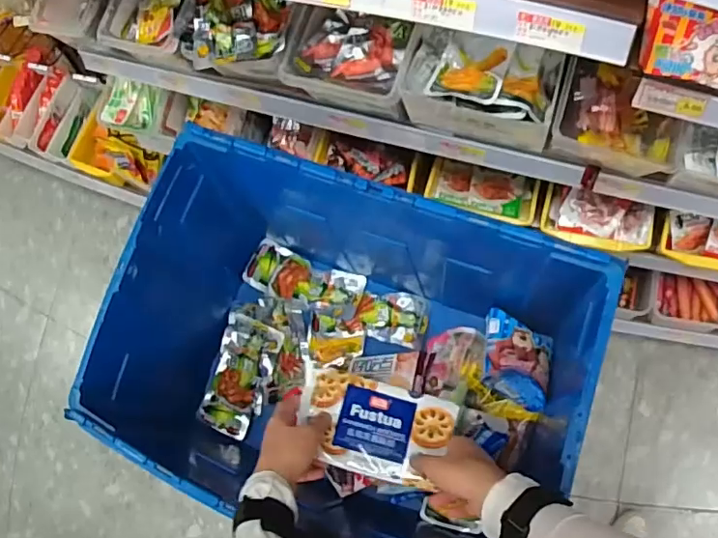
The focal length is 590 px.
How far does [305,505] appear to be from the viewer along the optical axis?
0.759 metres

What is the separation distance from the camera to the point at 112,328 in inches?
28.57

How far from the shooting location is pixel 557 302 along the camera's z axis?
749 mm

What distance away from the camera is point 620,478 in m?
1.170

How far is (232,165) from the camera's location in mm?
876

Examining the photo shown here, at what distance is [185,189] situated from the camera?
802 millimetres
